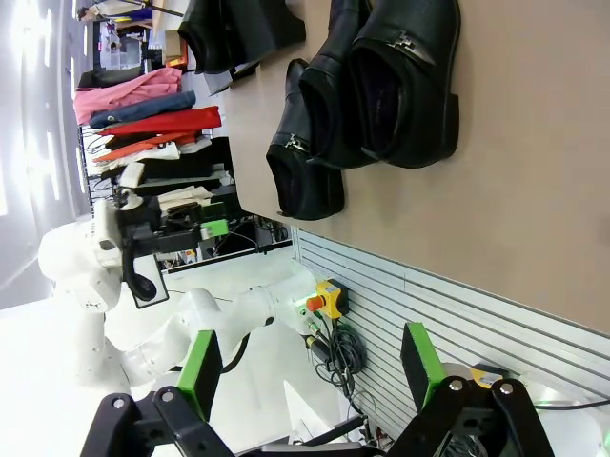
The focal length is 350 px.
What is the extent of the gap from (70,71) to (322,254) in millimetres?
6805

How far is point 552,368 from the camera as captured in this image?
1.278 feet

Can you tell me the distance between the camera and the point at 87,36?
538.9 centimetres

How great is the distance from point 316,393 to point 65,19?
281.10 inches

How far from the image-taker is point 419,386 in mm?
109

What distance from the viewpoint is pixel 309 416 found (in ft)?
3.659

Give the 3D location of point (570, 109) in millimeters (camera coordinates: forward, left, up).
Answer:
(213, -221, 106)

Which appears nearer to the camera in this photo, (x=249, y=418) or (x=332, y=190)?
(x=332, y=190)

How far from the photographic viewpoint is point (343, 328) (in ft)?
3.018

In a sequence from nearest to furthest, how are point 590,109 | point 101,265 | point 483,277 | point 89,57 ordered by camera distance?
point 590,109 < point 483,277 < point 101,265 < point 89,57

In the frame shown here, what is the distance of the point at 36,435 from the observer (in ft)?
3.734

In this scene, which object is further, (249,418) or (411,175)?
(249,418)

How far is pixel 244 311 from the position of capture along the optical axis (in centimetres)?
92.4

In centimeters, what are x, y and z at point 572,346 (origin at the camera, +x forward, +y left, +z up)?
(35.8, -37.0, -15.2)

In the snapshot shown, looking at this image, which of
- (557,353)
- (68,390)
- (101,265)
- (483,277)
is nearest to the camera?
(483,277)

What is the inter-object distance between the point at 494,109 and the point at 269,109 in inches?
21.58

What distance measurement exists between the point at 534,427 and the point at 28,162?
183.02 inches

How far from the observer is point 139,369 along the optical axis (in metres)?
0.787

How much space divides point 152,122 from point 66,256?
1.564 m

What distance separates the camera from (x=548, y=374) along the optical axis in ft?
1.296

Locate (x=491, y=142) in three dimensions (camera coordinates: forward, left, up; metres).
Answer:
(0.299, -0.184, 0.092)

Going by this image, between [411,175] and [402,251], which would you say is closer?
[411,175]

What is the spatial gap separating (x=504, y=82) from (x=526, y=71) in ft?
0.089
